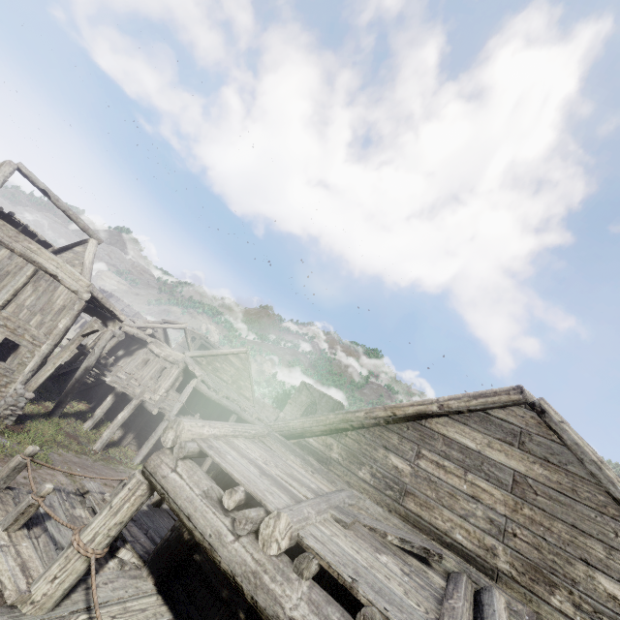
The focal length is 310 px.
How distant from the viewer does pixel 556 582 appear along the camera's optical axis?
4234mm

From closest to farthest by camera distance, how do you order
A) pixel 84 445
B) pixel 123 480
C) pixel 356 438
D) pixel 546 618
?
1. pixel 546 618
2. pixel 356 438
3. pixel 123 480
4. pixel 84 445

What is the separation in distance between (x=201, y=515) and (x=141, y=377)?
19.5 metres

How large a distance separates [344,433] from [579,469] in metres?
3.81

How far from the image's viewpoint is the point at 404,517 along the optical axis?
17.3 feet

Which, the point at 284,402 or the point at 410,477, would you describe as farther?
the point at 284,402

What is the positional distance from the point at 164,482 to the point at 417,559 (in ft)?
12.1

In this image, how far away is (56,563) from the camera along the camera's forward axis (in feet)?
13.3

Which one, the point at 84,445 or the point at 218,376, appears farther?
the point at 218,376

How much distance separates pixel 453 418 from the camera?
580 cm

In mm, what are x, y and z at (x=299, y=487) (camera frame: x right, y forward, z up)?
(-157, 4789, -2746)

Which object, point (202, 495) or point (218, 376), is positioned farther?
point (218, 376)

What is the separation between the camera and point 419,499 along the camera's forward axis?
5.32 meters

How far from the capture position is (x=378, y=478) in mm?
5734

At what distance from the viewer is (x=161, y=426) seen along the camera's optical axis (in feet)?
55.8

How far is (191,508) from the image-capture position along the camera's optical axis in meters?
4.00

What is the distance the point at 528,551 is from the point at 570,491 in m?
1.09

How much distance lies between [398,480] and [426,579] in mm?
1718

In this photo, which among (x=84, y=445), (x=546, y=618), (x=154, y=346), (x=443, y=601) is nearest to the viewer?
(x=443, y=601)

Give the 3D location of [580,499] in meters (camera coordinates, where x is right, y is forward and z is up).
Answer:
(4.00, 4.58, -2.80)

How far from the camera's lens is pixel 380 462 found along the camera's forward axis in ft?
19.2

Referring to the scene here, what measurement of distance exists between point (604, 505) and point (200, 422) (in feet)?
20.2

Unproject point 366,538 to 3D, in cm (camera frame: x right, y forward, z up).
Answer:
(78, 426, -313)
